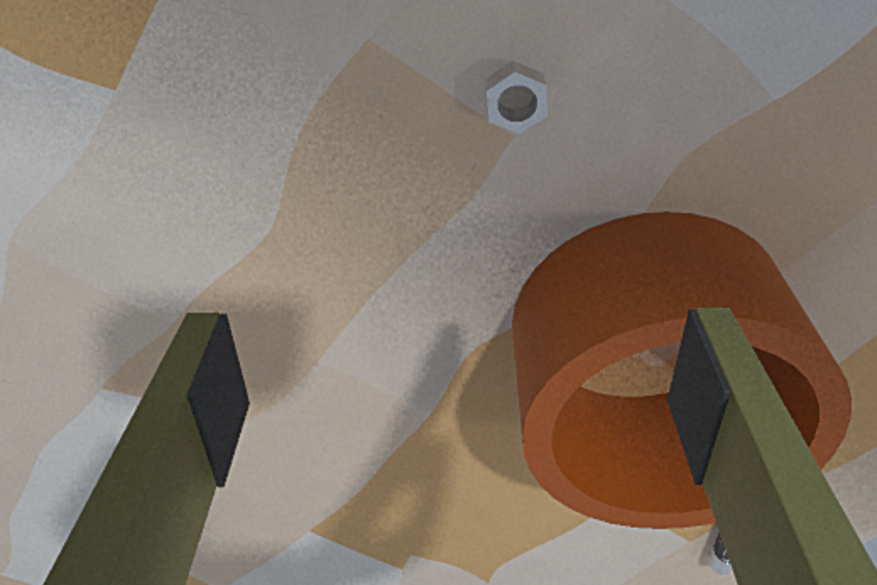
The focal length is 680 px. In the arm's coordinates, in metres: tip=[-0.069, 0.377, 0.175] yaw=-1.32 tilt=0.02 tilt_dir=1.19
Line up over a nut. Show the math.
Nut: pixel (522, 114)
Where the gripper would land: (458, 102)
Offset right in the image ≈ 0.018 m
Offset up in the image ≈ -0.003 m
Image right, in the arm's axes = (cos(yaw), sin(yaw)) = (cos(-1.32), sin(-1.32)) = (0.248, -0.969)
Image up, in the arm's axes = (-sin(yaw), cos(yaw)) = (0.969, 0.248)
Move = offset right × image right + offset up × image up = 0.018 × (0.248, -0.969) + (-0.003) × (0.969, 0.248) = (0.002, -0.018) m
New position = tip + move = (-0.069, 0.377) + (0.002, -0.018) = (-0.067, 0.359) m
Length of the move = √(0.002² + (-0.018)²) = 0.018 m
Lined up before moving (within 0.02 m)? 0.018 < 0.02, so yes
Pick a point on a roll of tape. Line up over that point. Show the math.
Roll of tape: pixel (634, 310)
Where the gripper would land: (458, 102)
Offset right in the image ≈ 0.047 m
Offset up in the image ≈ -0.042 m
Image right, in the arm's axes = (cos(yaw), sin(yaw)) = (cos(-1.32), sin(-1.32)) = (0.248, -0.969)
Image up, in the arm's axes = (-sin(yaw), cos(yaw)) = (0.969, 0.248)
Move = offset right × image right + offset up × image up = 0.047 × (0.248, -0.969) + (-0.042) × (0.969, 0.248) = (-0.029, -0.056) m
New position = tip + move = (-0.069, 0.377) + (-0.029, -0.056) = (-0.098, 0.321) m
Length of the move = √((-0.029)² + (-0.056)²) = 0.063 m
Lined up before moving (within 0.02 m)? 0.063 ≥ 0.02, so no
